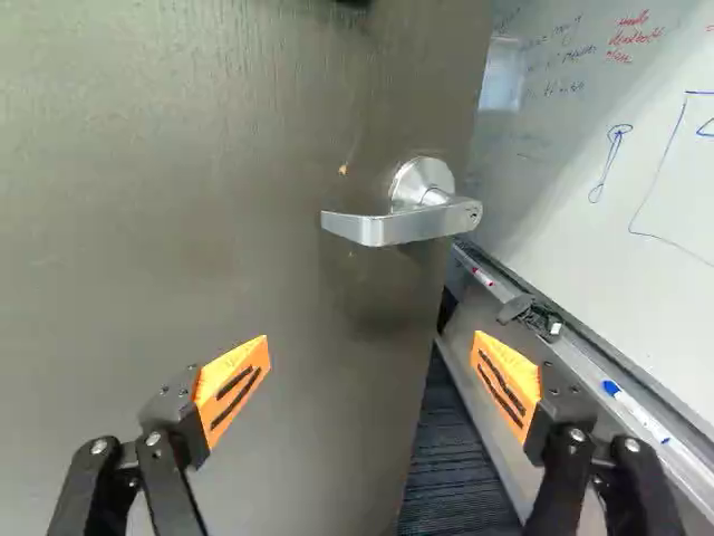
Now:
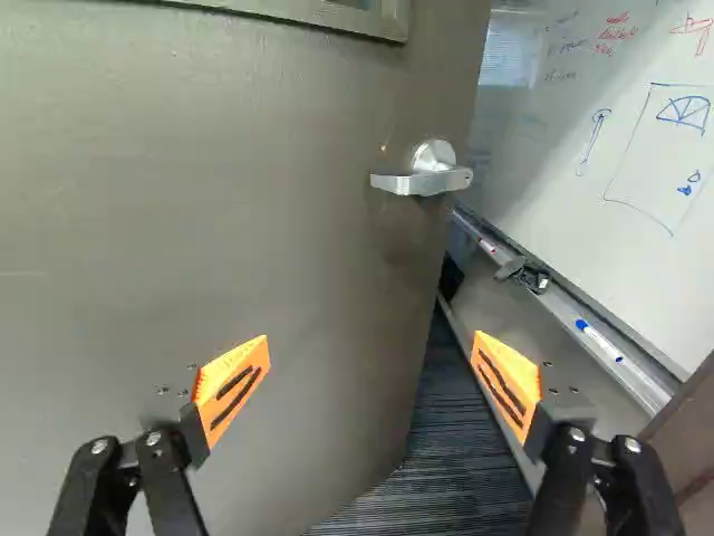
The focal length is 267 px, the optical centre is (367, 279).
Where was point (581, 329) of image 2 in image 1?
[611, 394]
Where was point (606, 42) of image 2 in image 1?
[620, 48]
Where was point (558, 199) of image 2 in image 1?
[568, 228]
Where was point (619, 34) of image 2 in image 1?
[637, 36]
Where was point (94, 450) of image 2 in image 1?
on the gripper
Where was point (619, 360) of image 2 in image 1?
[666, 441]
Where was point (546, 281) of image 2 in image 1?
[558, 326]
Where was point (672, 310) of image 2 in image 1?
out of view
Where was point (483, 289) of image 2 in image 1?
[481, 323]
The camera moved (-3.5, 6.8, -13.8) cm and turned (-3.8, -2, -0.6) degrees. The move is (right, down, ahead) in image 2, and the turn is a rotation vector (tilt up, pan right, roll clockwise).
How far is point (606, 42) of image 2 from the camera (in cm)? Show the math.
In image 1: (620, 48)
Lens distortion: too large to triangulate
Depth by eye ≈ 57.3 cm
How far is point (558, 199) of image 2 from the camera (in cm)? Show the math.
In image 1: (568, 228)
Lens distortion: small
With the camera's turn undone = (568, 228) rotated by (3.8, 2, 0.6) degrees = (587, 210)
Disparity in x = 587 - 558 = 29 px
Pixels from centre = 587 - 367 = 220 px
Depth = (focal length · move right - pixels from centre · move ahead) / disparity = (267 · (-3.5) - 220 · (-13.8)) / 29 = (-934.5 - (-3036)) / 29 = 2101.5 / 29 = 72.5 cm
